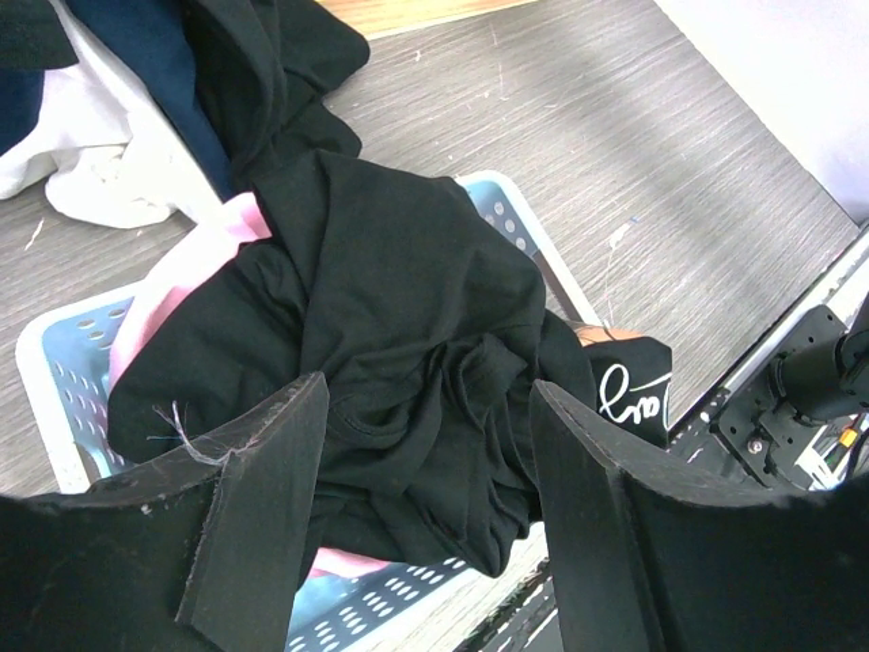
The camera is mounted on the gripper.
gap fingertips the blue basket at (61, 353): 21.8cm
